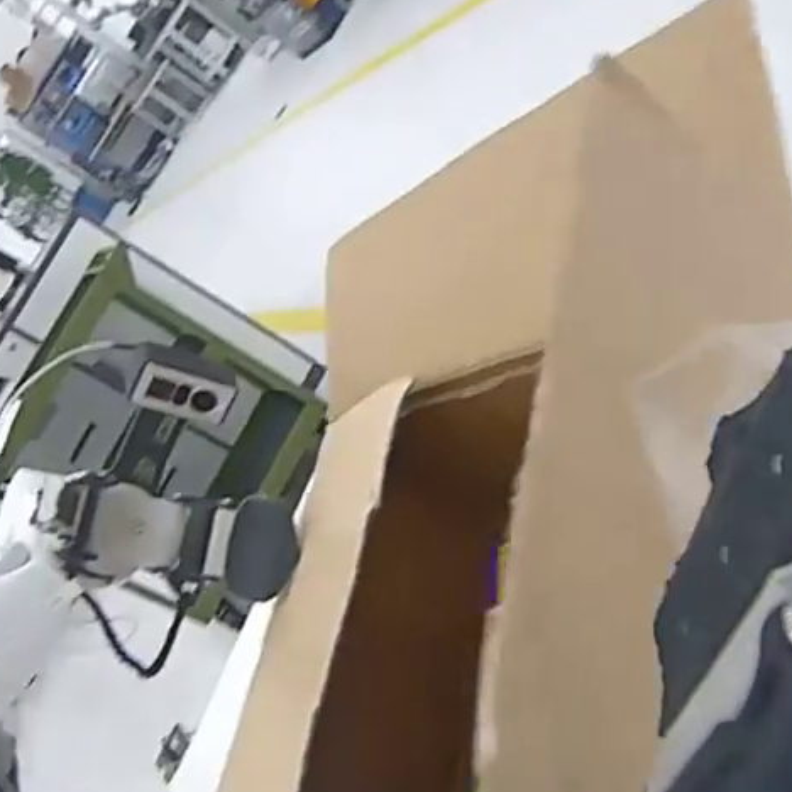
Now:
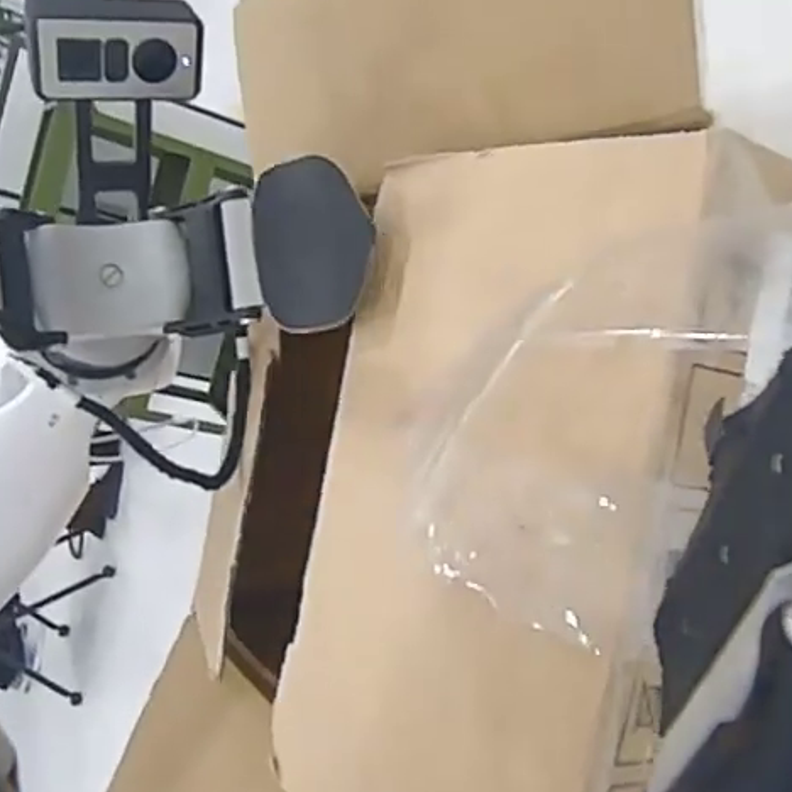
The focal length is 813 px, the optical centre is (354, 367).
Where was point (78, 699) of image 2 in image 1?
out of view
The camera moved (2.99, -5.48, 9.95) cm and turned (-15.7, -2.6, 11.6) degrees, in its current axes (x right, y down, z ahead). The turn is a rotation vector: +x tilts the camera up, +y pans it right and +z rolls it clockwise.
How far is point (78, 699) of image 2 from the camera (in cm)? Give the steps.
Same point in image 1: out of view, so can't triangulate
Depth by eye ≈ 332.4 cm
